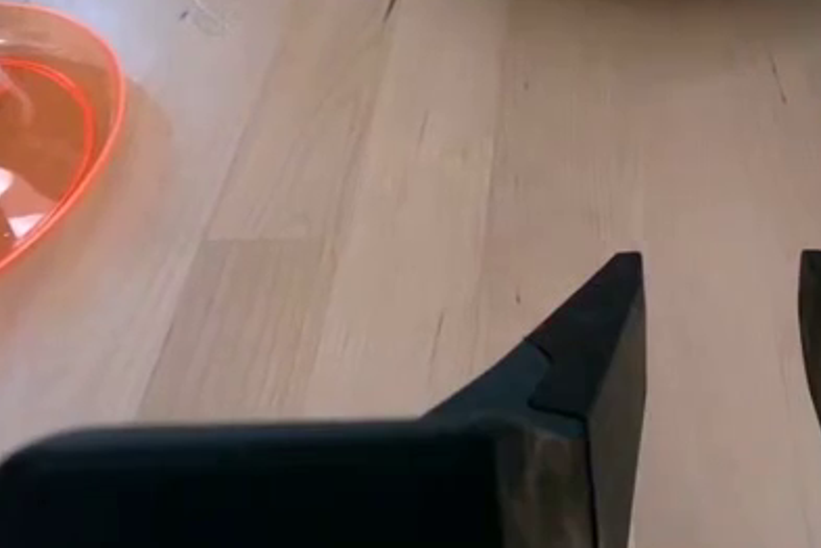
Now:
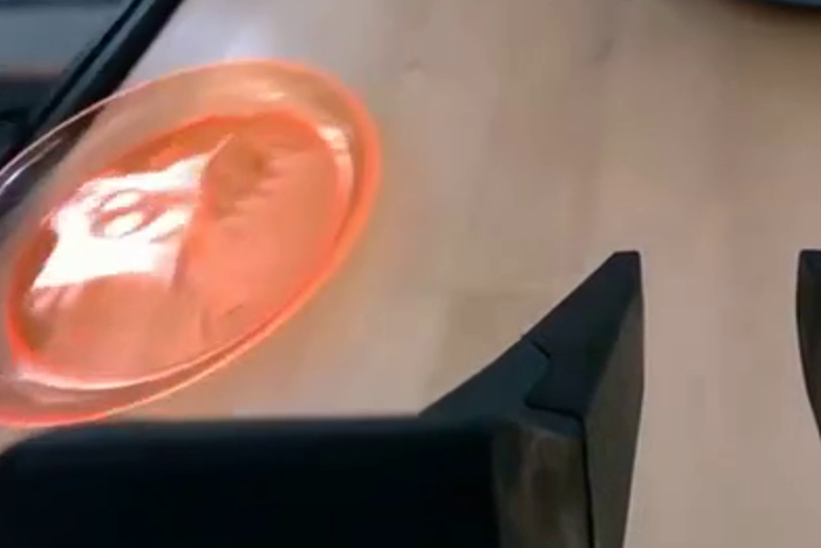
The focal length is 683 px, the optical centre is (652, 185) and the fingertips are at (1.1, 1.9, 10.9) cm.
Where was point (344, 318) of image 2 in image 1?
[81, 263]
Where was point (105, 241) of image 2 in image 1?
out of view
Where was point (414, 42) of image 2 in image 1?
out of view
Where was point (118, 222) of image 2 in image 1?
out of view
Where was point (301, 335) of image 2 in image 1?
[29, 280]
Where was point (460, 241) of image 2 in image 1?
[218, 188]
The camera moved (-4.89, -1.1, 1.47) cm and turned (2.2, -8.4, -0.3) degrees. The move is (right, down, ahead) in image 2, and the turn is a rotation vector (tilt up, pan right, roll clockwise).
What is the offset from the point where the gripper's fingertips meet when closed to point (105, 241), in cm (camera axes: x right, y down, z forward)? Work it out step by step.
Match in image 1: out of view, so can't triangulate
Estimated depth ≈ 25.5 cm
Right of the camera ≈ -20.7 cm
Down from the camera ≈ 2.1 cm
From the fingertips = (right, down, depth) − fingertips = (-20.7, 2.1, 25.5) − (1.1, 1.9, 10.9) = (-21.8, 0.2, 14.6) cm
Is that point where the fingertips would close? no
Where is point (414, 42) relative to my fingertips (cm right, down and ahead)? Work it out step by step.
Match in image 1: out of view, so can't triangulate
Estimated depth ≈ 31.9 cm
Right of the camera = (x − centre x) × depth ÷ focal length = (414 − 652) × 31.9 ÷ 683 = -11.1 cm
Down from the camera = (y − centre y) × depth ÷ focal length = (42 − 185) × 31.9 ÷ 683 = -6.7 cm
From the fingertips = (right, down, depth) − fingertips = (-11.1, -6.7, 31.9) − (1.1, 1.9, 10.9) = (-12.2, -8.6, 21.0) cm
Is that point where the fingertips would close? no
